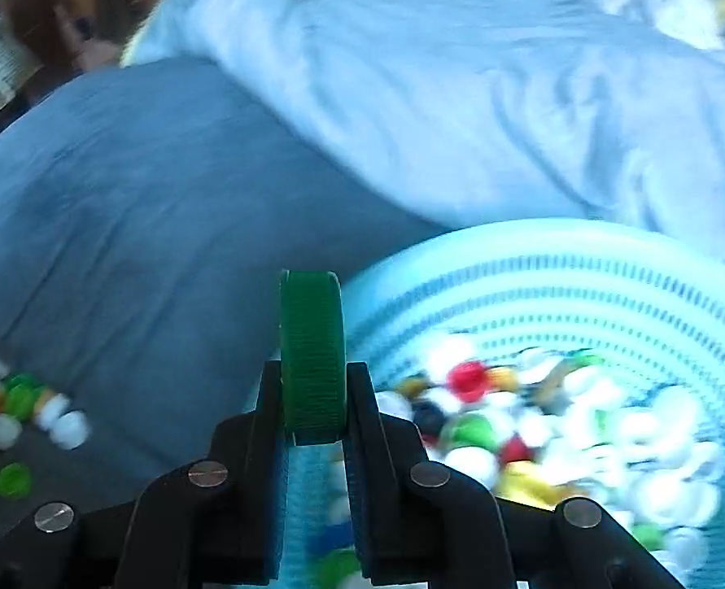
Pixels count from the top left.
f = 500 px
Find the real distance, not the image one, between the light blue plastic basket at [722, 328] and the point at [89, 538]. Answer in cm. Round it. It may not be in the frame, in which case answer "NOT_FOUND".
about 37 cm
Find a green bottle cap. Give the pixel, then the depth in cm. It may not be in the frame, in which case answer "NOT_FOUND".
[312, 360], 10 cm
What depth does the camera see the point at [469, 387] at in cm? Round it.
about 32 cm
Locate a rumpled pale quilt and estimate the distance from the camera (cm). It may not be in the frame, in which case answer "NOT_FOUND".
[519, 67], 60 cm
